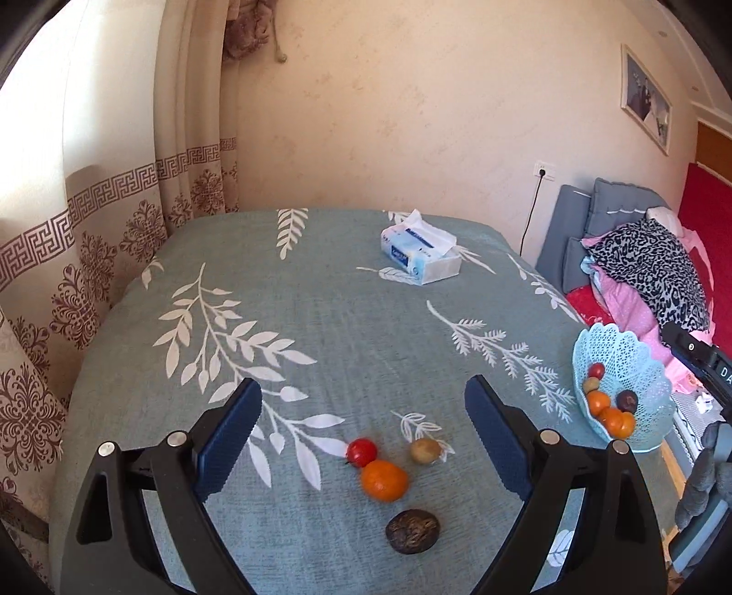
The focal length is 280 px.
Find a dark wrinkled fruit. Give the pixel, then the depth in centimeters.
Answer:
(412, 531), 15.8 centimeters

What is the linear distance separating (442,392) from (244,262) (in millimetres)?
371

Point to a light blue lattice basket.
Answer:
(641, 366)

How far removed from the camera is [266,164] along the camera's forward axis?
1025mm

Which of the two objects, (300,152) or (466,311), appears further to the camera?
(300,152)

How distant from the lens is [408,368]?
0.32 metres

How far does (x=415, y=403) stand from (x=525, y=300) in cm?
31.4

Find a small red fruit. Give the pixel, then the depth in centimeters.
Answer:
[361,451], 21.8 centimeters

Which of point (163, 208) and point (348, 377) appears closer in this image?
point (348, 377)

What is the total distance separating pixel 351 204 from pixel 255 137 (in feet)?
1.72

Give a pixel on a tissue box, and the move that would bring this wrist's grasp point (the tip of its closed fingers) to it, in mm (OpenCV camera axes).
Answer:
[421, 254], offset (94, -112, 312)

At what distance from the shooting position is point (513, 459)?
6.8cm

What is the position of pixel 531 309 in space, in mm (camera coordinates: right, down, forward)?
(298, 13, 436)

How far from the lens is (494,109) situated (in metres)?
0.99

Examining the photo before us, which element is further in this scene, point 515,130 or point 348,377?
point 515,130

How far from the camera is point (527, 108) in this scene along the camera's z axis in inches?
38.95

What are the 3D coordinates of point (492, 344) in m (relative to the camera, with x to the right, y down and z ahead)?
(0.183, 0.059, 0.365)

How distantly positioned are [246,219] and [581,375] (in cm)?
67.2

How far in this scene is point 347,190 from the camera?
116.1 cm

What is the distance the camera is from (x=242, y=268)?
1.436 ft

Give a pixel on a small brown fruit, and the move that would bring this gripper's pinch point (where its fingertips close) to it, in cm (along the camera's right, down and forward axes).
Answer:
[425,451], offset (5.5, 9.7, 9.0)

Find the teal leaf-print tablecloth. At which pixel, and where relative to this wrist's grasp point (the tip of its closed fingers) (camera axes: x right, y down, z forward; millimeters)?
(320,330), offset (-54, 0, 224)

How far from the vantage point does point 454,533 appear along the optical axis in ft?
0.56
